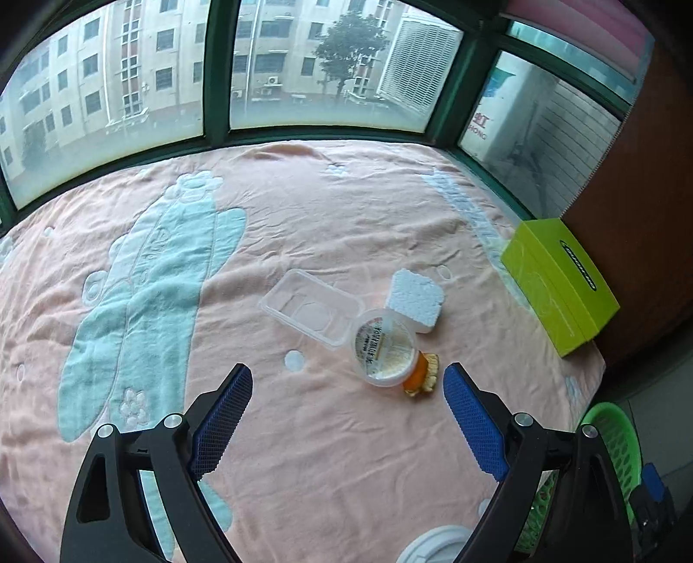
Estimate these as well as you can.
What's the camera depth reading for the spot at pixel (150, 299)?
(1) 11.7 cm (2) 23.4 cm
(2) 23.4 cm
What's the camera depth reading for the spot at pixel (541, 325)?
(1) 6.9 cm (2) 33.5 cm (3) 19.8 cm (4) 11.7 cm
(2) 33.5 cm
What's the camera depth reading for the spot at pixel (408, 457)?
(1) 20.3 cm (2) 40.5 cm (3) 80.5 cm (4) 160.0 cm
(1) 20.3 cm
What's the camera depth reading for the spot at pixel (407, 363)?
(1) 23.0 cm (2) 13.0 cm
(1) 23.0 cm
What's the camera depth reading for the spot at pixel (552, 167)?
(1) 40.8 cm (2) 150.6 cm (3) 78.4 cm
(3) 78.4 cm
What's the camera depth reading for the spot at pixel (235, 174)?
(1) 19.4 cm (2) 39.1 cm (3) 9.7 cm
(2) 39.1 cm
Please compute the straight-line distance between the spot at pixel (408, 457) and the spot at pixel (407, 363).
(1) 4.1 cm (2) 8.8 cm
(2) 8.8 cm
